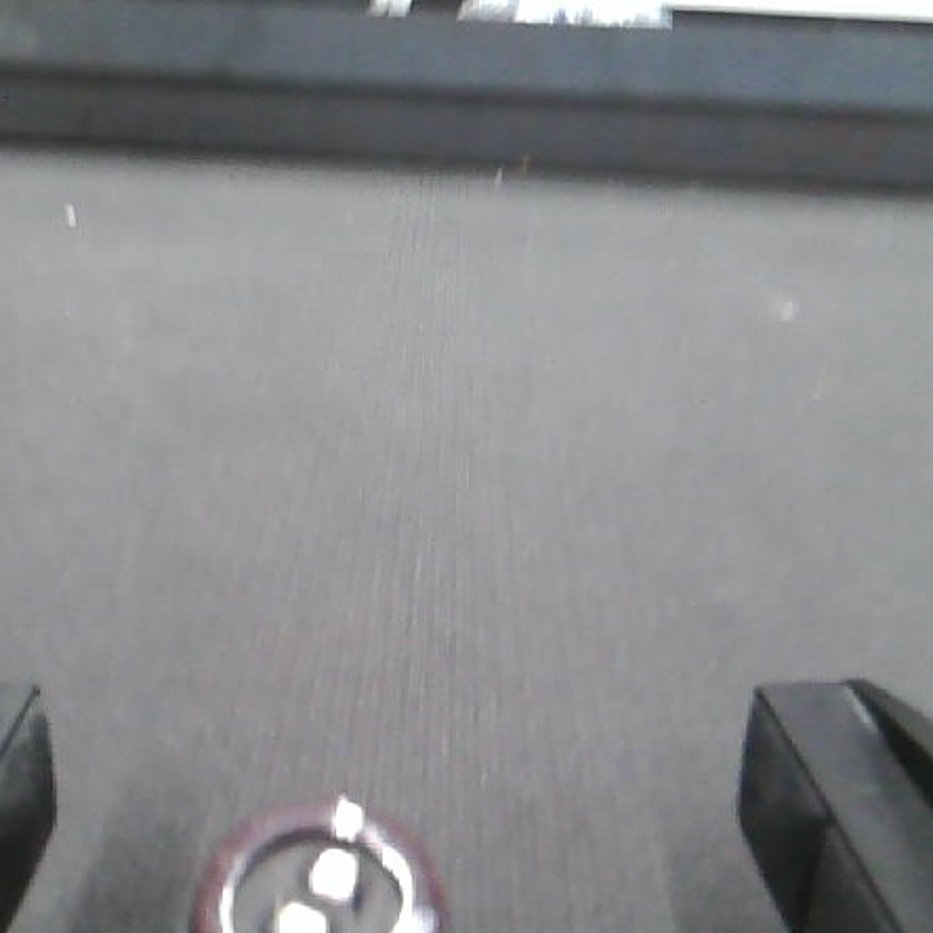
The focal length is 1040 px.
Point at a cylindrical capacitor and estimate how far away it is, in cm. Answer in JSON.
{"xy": [316, 904], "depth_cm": 12.2}
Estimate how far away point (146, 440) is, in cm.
28.2
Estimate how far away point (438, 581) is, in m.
0.233
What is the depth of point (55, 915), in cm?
14.9
